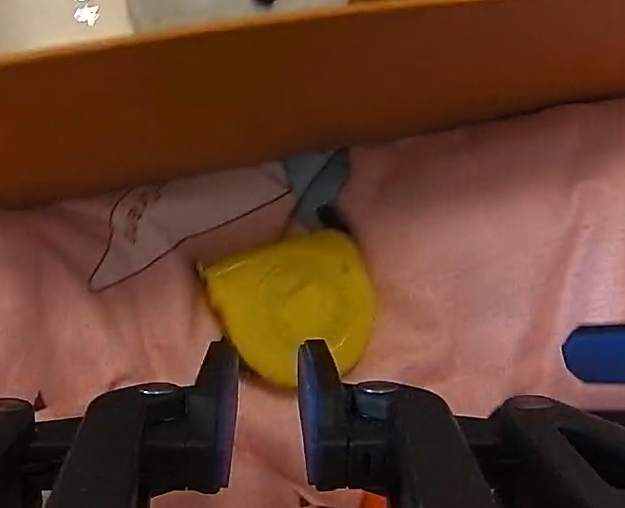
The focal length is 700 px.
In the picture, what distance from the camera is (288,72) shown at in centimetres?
16.8

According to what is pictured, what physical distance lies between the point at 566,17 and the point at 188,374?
165 mm

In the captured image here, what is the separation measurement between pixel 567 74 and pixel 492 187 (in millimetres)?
53

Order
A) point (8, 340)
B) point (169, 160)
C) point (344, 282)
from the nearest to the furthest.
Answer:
point (8, 340)
point (169, 160)
point (344, 282)

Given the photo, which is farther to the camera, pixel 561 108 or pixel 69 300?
pixel 561 108

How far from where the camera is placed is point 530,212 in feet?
0.847

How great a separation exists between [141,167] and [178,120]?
0.136 feet

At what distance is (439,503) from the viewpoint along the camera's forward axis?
0.238ft

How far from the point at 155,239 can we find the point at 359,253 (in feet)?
0.243

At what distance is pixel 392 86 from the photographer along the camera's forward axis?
200mm

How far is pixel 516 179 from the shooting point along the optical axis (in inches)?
10.34

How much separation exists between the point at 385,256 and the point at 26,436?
0.181 m

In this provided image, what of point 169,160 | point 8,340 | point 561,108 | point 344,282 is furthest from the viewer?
point 561,108

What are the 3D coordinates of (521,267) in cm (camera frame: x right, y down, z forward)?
(7.8, 0.6, 25.3)

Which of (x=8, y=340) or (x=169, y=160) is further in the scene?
(x=169, y=160)

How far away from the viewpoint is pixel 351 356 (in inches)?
9.47

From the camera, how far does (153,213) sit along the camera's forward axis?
238 mm

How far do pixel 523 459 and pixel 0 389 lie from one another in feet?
0.502

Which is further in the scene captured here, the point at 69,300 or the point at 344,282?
the point at 344,282

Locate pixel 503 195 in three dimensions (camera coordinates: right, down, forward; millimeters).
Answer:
(73, -22, 260)

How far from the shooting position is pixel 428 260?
0.254 metres

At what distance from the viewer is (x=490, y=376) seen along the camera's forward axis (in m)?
0.250

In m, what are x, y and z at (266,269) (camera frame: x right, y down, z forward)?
(-0.016, 0.005, 0.238)
